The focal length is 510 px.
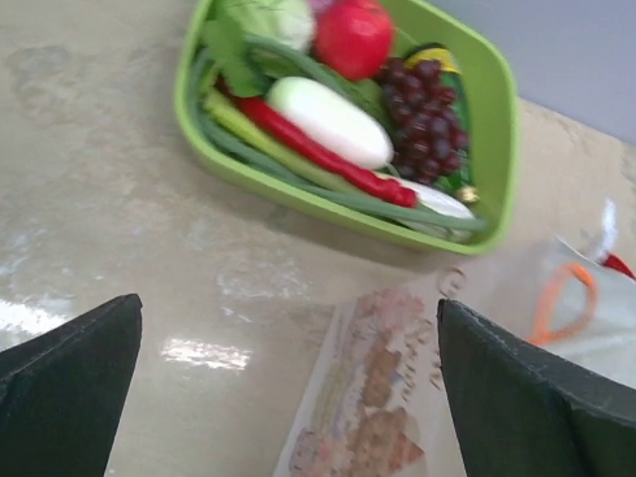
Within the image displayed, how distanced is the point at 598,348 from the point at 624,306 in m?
0.044

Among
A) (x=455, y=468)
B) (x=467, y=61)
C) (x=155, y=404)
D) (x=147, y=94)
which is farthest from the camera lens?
(x=467, y=61)

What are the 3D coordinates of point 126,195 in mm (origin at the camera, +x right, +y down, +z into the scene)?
(-174, -39, 458)

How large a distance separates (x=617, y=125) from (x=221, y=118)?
0.606 metres

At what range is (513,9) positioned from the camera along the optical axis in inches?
22.54

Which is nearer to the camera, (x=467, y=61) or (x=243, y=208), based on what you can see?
(x=243, y=208)

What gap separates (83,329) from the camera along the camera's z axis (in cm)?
11.2

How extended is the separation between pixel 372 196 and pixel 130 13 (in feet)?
1.017

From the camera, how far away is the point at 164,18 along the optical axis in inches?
20.48

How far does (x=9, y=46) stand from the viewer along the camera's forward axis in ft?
1.484

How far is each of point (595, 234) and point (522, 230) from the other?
130 mm

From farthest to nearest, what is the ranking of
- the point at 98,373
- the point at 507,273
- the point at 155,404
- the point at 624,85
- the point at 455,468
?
the point at 624,85
the point at 155,404
the point at 507,273
the point at 455,468
the point at 98,373

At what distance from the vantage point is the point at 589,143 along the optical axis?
0.735m

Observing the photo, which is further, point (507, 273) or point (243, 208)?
point (243, 208)

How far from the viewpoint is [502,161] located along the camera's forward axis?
0.555 m

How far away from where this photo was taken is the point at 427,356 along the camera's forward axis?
1.061 feet

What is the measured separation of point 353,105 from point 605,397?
433mm

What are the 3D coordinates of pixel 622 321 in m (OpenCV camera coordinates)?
(0.192, 0.052, 0.319)

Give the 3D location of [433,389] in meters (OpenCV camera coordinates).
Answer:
(0.068, 0.089, 0.301)

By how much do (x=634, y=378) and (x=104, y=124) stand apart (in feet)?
1.525

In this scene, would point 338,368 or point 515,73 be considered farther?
point 515,73

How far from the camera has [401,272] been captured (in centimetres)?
54.9

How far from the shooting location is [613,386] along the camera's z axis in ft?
0.276
